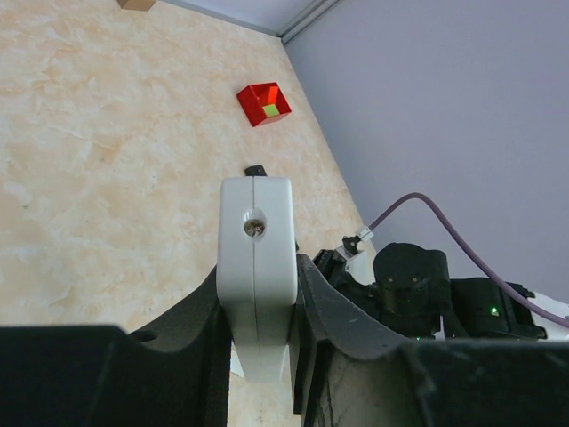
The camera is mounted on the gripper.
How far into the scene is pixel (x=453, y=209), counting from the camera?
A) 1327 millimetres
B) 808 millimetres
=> B
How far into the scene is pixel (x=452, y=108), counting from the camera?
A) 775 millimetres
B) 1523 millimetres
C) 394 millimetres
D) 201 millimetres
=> A
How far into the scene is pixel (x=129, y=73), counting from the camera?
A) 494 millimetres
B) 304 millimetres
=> A
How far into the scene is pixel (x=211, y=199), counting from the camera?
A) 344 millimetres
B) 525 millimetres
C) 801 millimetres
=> B
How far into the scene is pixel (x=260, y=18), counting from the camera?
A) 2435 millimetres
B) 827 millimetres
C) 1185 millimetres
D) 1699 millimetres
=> B
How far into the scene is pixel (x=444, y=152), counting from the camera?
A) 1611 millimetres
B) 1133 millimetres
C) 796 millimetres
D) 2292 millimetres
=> C
